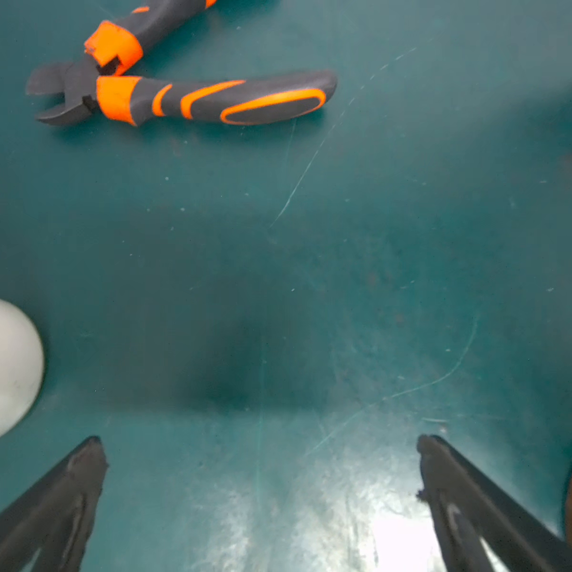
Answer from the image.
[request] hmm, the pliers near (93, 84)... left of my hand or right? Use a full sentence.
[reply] The pliers near (93, 84) is positioned to the gripper's left.
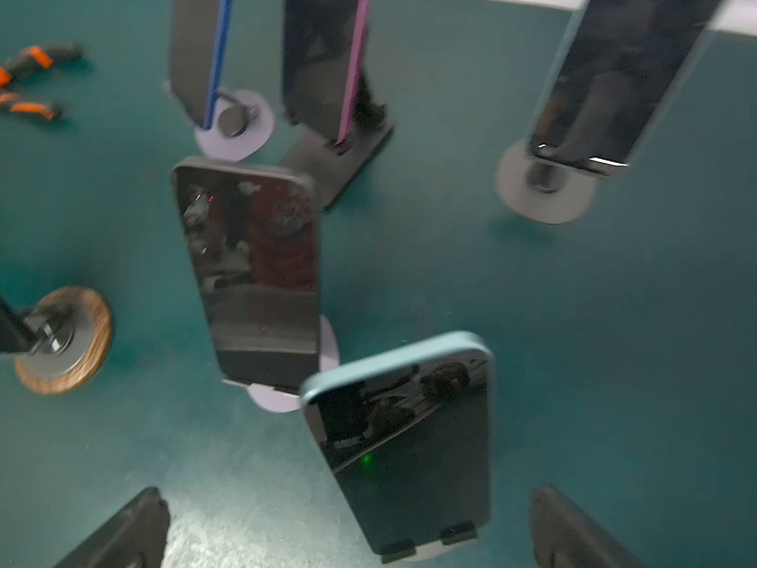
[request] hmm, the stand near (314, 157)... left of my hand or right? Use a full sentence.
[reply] The stand near (314, 157) is positioned to the gripper's left.
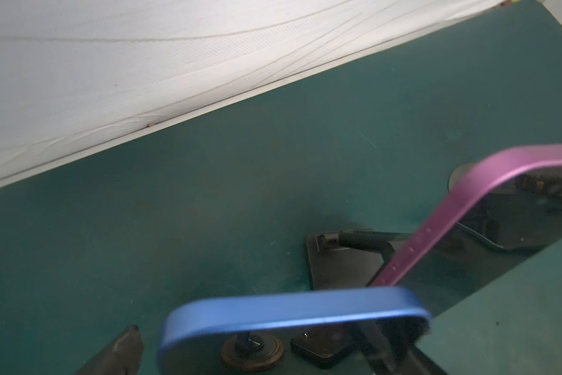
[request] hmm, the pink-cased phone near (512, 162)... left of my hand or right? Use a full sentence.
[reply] The pink-cased phone near (512, 162) is positioned to the gripper's right.
